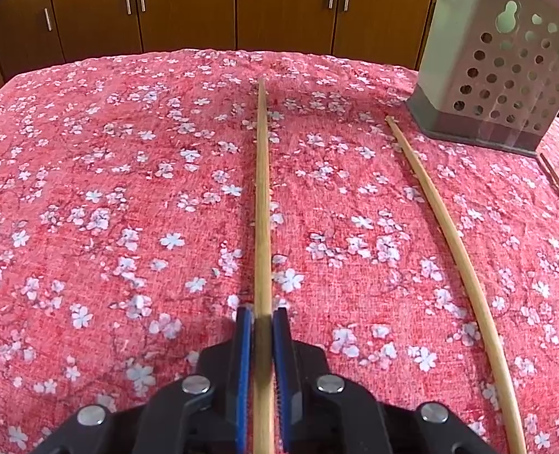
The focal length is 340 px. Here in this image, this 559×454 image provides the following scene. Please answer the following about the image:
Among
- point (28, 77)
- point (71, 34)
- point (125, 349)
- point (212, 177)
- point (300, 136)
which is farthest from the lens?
point (71, 34)

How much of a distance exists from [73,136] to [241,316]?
0.189 metres

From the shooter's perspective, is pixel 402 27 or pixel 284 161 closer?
pixel 284 161

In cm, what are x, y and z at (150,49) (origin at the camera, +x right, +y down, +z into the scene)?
(-50.4, -71.9, 115.2)

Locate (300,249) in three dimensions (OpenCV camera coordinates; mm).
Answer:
(10, 10, 154)

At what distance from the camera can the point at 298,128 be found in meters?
0.219

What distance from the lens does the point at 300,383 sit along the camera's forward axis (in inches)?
3.15

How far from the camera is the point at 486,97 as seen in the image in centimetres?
20.2

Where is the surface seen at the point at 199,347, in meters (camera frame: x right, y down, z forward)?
(-0.030, 0.046, 0.120)

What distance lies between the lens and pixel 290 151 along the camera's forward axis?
7.95 inches

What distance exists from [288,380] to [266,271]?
63 millimetres

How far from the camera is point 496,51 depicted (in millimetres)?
170

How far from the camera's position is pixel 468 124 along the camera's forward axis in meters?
0.222

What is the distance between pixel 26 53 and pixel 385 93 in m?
1.578

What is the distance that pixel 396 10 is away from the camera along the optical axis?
3.480ft

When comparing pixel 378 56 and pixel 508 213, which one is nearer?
pixel 508 213

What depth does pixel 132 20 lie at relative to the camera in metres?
1.040

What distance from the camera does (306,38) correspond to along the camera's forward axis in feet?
3.846

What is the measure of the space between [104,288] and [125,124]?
0.442 ft

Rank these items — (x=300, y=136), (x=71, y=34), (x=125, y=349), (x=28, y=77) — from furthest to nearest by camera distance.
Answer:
(x=71, y=34) > (x=28, y=77) > (x=300, y=136) > (x=125, y=349)

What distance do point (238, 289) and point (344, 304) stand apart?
45 mm

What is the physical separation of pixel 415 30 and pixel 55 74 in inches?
51.99
